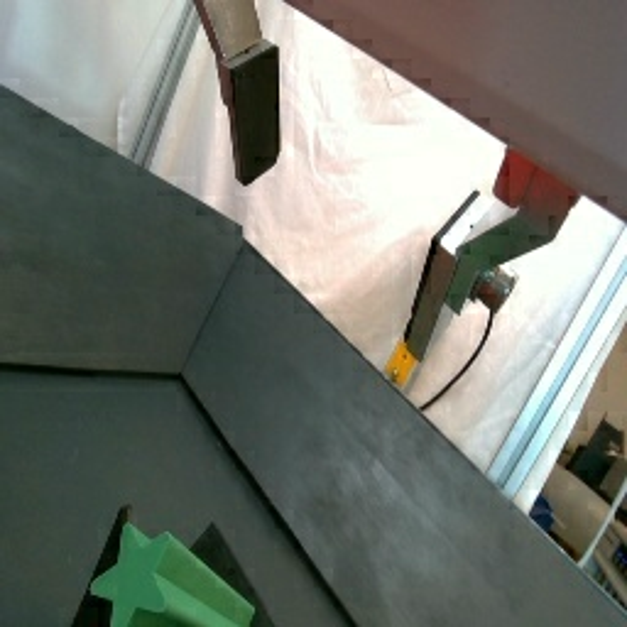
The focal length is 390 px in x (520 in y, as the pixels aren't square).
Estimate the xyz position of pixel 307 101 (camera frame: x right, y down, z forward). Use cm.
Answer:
(0.3, -32.1, 76.3)

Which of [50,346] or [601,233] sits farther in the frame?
[601,233]

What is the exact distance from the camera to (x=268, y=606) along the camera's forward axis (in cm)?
33.6

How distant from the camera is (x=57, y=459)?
31.6cm

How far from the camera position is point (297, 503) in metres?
0.430

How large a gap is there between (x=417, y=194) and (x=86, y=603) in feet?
1.961

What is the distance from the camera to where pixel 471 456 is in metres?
0.547

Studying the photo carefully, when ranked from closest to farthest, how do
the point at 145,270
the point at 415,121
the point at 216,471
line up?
the point at 216,471, the point at 145,270, the point at 415,121

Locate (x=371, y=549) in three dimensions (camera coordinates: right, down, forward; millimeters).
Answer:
(69, 187, 406)

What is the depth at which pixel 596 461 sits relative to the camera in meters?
3.352

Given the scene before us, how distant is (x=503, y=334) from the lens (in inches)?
21.46

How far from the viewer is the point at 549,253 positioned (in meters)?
0.527

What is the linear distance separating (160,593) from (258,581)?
22.5 cm

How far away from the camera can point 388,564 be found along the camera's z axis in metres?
0.398

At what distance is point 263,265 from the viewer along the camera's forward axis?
2.069 ft

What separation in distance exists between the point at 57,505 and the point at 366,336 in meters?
0.469

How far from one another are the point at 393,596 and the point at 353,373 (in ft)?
0.688

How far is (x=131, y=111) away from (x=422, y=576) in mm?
969

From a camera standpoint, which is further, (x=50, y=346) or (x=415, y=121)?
(x=415, y=121)

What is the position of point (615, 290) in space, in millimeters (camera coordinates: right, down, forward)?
(370, -23, 454)

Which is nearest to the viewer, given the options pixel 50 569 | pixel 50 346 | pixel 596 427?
pixel 50 569

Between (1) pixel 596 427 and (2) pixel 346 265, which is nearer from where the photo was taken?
(2) pixel 346 265

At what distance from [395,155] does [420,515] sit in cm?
45.8
